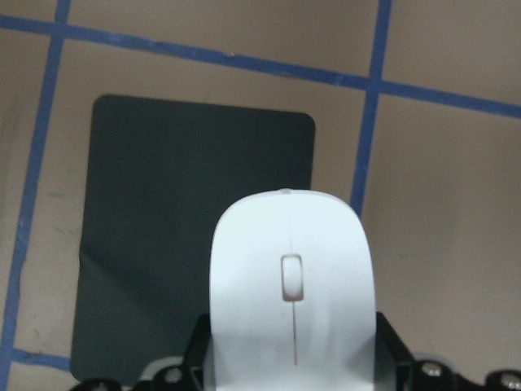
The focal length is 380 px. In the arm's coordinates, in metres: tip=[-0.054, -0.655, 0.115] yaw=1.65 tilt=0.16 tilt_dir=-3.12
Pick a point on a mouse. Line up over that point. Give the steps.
Mouse: at (292, 276)
Spot straight below the gripper: (290, 334)
Gap right in the image ≈ -0.001 m
Gap up in the image ≈ 0.028 m
Image right, in the arm's axes = (cos(yaw), sin(yaw)) = (cos(1.65), sin(1.65)) = (-0.079, 0.997)
Image up, in the arm's axes = (-sin(yaw), cos(yaw)) = (-0.997, -0.079)
Move = gap right * image right + gap up * image up = -0.001 * (-0.079, 0.997) + 0.028 * (-0.997, -0.079) = (-0.028, -0.003) m
Goal = tip + move = (-0.054, -0.655) + (-0.028, -0.003) = (-0.082, -0.658) m
Length of the move = sqrt((-0.028)^2 + (-0.003)^2) = 0.028 m
Lined up before moving (within 0.02 m)? 0.028 >= 0.02, so no
